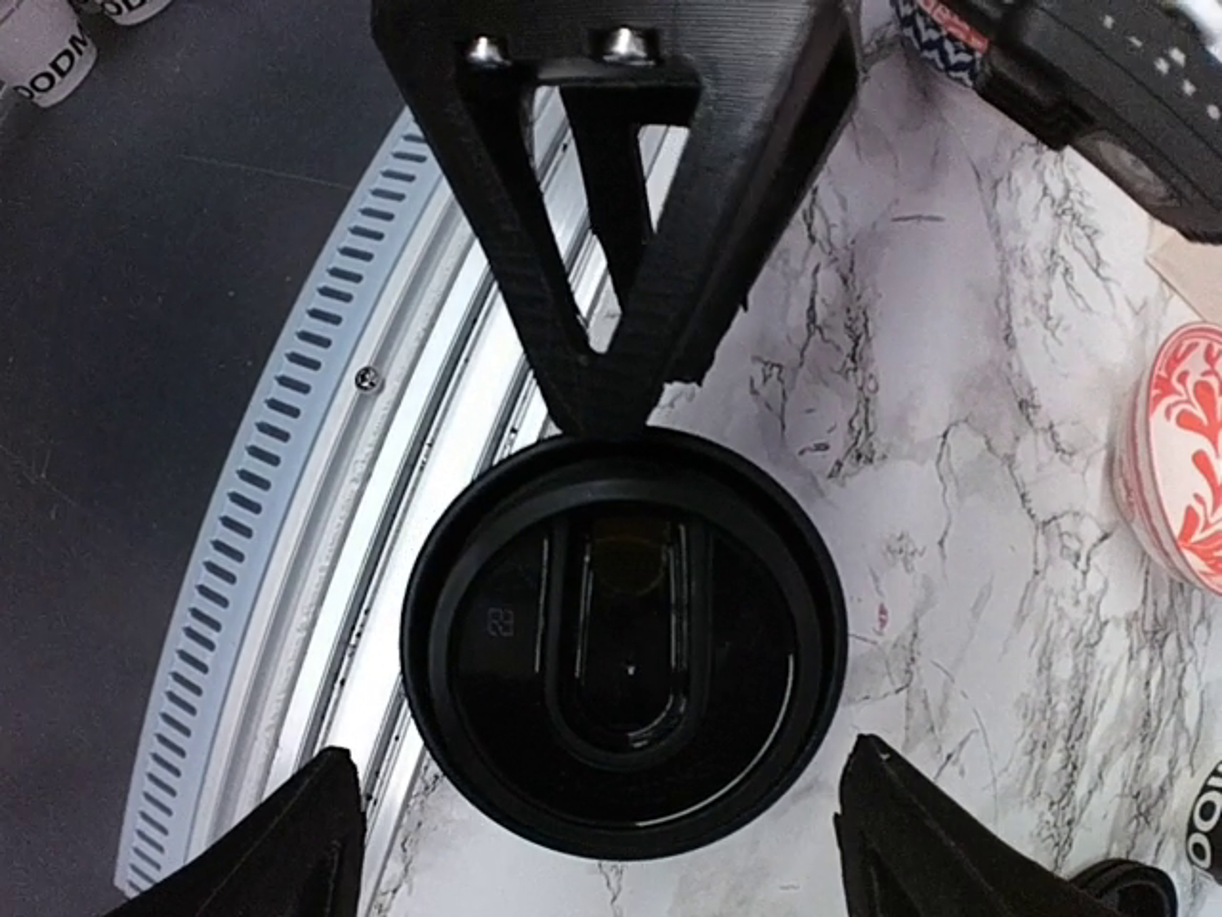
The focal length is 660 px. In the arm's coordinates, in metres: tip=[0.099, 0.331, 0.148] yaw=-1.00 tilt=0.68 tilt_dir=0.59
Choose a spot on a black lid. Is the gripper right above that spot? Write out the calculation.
Black lid: pixel (625, 635)
Where the gripper would land: (602, 747)
Error right in the picture ≈ 0.005 m
Error up in the picture ≈ 0.023 m
Picture right, in the arm's axes = (cos(yaw), sin(yaw)) = (cos(-1.00), sin(-1.00)) = (0.540, -0.841)
Picture up, in the arm's axes = (-sin(yaw), cos(yaw)) = (0.841, 0.540)
Move = error right * picture right + error up * picture up = 0.005 * (0.540, -0.841) + 0.023 * (0.841, 0.540) = (0.022, 0.008) m
Target = tip + move = (0.099, 0.331) + (0.022, 0.008) = (0.121, 0.339) m
Distance to move = sqrt(0.022^2 + 0.008^2) = 0.023 m
Lined up (within 0.02 m)? 0.023 >= 0.02, so no
